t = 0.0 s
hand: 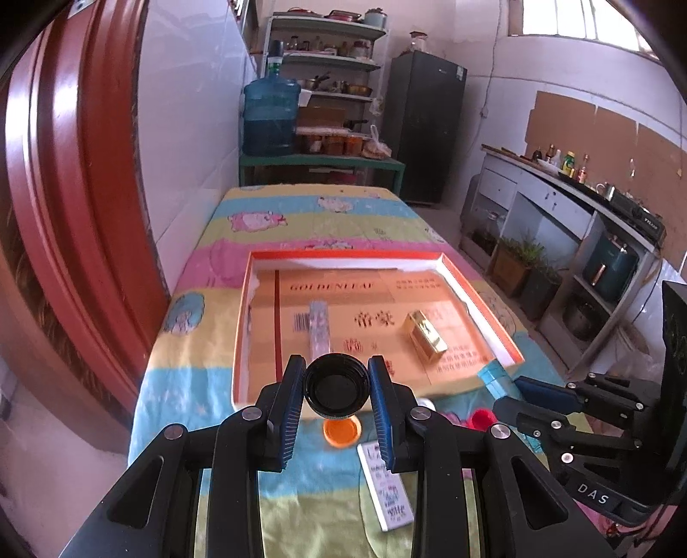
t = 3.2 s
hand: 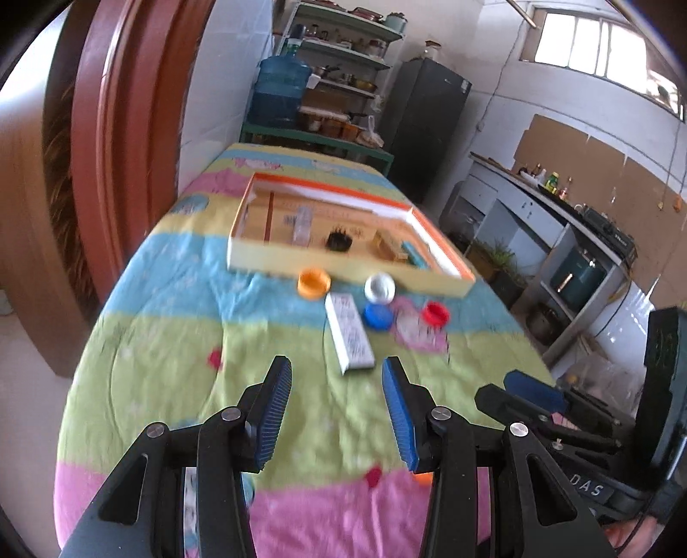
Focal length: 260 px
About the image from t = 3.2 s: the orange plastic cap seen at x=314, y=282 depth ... 25.8 centimetres
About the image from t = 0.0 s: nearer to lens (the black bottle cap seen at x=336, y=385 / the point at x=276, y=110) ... the black bottle cap seen at x=336, y=385
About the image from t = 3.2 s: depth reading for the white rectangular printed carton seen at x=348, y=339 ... 21.0 centimetres
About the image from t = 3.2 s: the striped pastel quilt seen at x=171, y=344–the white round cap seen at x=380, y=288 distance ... 20.6 centimetres
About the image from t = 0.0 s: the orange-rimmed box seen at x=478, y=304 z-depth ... 32.5 centimetres
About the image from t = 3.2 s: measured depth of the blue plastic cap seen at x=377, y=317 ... 23.8 centimetres
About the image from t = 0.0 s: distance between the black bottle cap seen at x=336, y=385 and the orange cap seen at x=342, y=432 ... 10.8 centimetres
